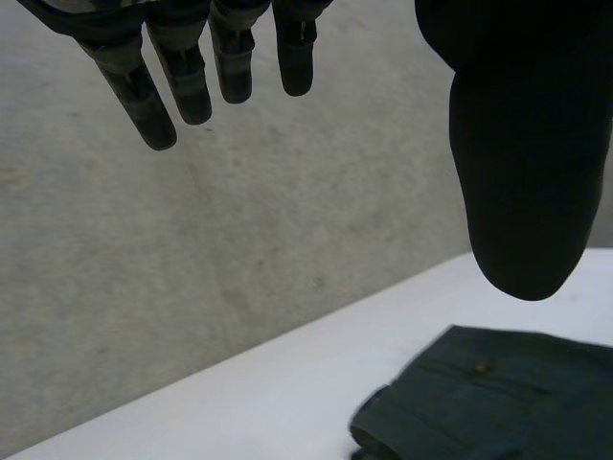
**Question:** How far away does the spot at pixel 252,434 sit from the point where this was shot?
(A) 280 millimetres
(B) 428 millimetres
**Answer:** (B)

**Question:** Can you tell if the spot at pixel 346,90 is closer to the camera than the spot at pixel 211,185?
(A) Yes
(B) No
**Answer:** (B)

**Question:** dist the spot at pixel 211,185 to the spot at pixel 252,434?
(A) 166 millimetres
(B) 271 millimetres
(C) 442 millimetres
**Answer:** (C)

**Question:** the spot at pixel 351,259 further than 400 millimetres from cam
(A) No
(B) Yes
**Answer:** (B)

**Question:** Can you tell me whether the spot at pixel 334,241 or the spot at pixel 162,281 is closer to the camera?
(A) the spot at pixel 162,281
(B) the spot at pixel 334,241
**Answer:** (A)

**Question:** In this picture, how far from the camera is the spot at pixel 51,251?
(A) 284 millimetres
(B) 1245 millimetres
(C) 2607 millimetres
(D) 595 millimetres
**Answer:** (D)

